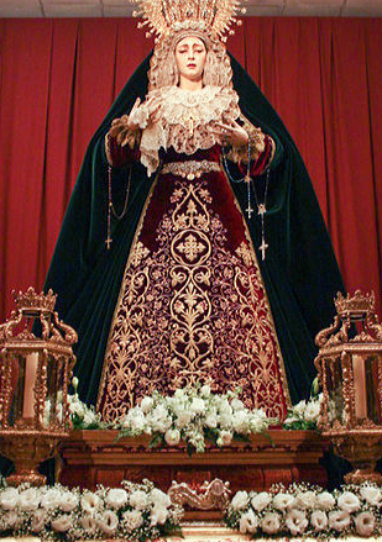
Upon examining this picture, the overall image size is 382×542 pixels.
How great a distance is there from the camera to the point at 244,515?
2112 mm

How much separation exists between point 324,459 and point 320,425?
0.46 m

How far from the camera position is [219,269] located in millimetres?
3007

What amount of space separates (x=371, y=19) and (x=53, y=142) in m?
2.35

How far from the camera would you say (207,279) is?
2.97m

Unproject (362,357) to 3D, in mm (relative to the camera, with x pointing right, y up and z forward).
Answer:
(621, -313, 2472)

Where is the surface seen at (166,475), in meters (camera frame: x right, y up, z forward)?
(-0.09, -0.75, 2.48)

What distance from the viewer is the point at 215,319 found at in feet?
9.47

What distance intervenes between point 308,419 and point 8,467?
124 centimetres

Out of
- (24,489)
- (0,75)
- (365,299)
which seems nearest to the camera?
(24,489)

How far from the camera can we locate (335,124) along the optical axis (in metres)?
4.62

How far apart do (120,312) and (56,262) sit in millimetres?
437

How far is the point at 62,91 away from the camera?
468 centimetres

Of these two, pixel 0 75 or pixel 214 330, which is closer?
pixel 214 330

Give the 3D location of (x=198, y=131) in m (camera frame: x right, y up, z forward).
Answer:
(0.03, 0.63, 3.17)

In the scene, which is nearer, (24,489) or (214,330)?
(24,489)

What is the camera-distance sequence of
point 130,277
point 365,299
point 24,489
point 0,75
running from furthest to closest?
point 0,75
point 130,277
point 365,299
point 24,489

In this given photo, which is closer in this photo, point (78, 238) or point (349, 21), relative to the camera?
point (78, 238)

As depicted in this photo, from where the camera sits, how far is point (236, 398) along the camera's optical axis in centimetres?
261

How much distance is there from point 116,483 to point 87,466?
13 centimetres

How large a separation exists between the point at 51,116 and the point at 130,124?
64.2 inches

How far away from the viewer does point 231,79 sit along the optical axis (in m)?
3.49

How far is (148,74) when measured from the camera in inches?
135
